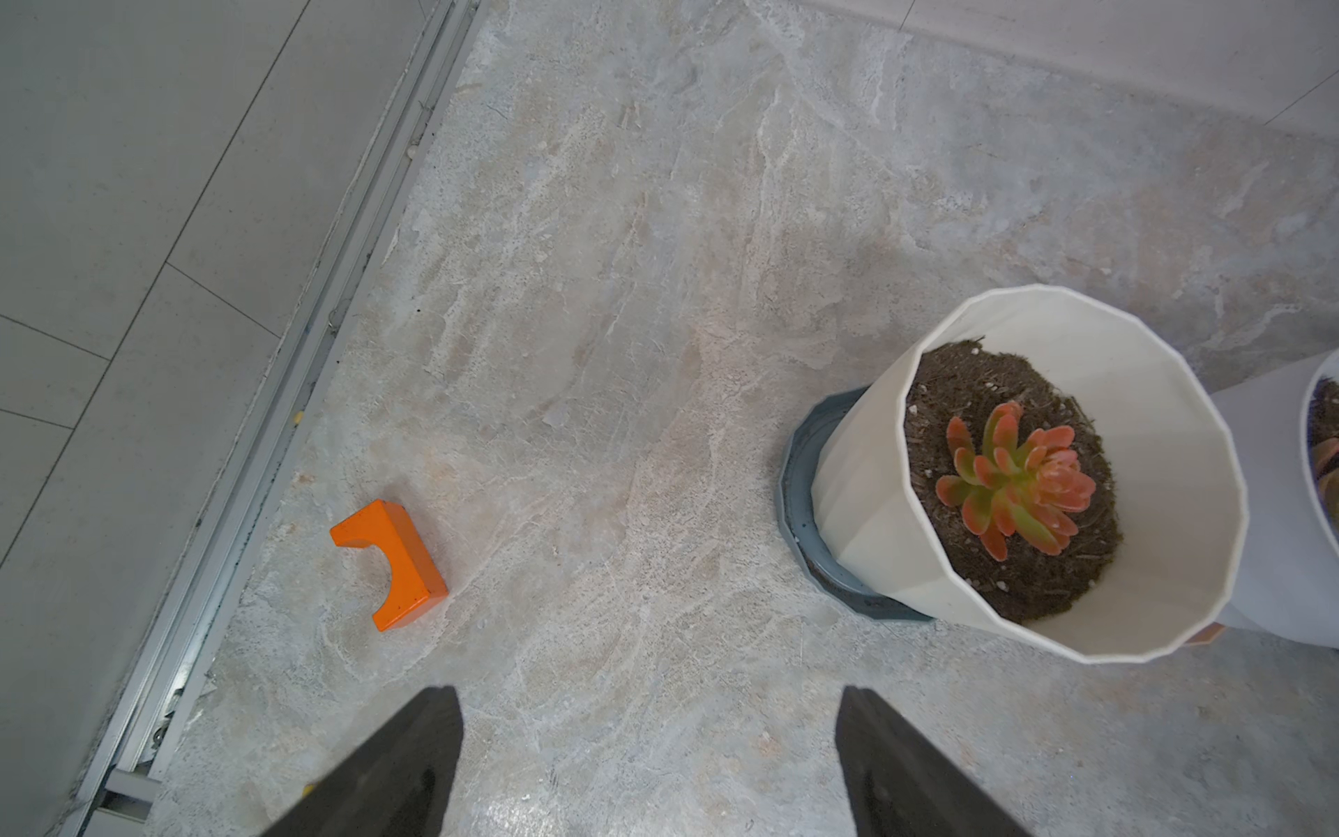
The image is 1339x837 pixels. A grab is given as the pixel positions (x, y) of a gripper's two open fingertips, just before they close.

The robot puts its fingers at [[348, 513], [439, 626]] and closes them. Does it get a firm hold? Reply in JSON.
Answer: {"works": true}

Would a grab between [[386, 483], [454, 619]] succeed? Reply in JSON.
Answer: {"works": true}

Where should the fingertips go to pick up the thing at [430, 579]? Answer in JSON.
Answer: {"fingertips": [[394, 637], [411, 494]]}

